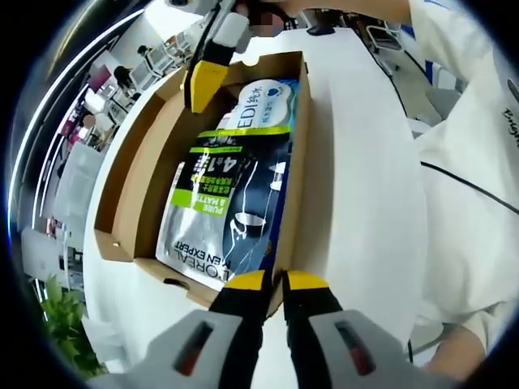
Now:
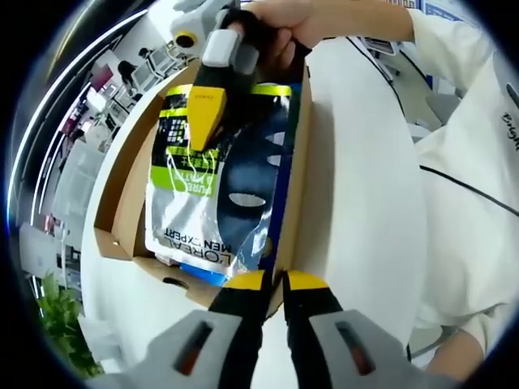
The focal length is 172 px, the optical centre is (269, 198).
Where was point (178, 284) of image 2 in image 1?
[178, 285]
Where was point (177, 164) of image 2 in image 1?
moved
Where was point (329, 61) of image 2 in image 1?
[328, 57]
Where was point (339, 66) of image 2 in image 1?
[338, 62]
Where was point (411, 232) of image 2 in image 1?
[411, 231]
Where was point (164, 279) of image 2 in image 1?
[165, 280]
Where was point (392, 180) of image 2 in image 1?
[392, 178]
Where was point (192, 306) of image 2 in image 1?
[193, 306]
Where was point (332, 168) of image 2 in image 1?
[332, 166]
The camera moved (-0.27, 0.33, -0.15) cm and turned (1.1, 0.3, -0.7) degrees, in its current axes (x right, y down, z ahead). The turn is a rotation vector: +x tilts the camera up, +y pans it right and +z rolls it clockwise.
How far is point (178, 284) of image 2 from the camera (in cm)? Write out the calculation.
Same point in image 1: (178, 285)
Lens distortion: too large to triangulate
Estimated depth ≈ 11.8 cm
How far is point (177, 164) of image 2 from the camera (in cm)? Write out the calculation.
Same point in image 1: it moved, so can't triangulate
Estimated depth ≈ 12.1 cm
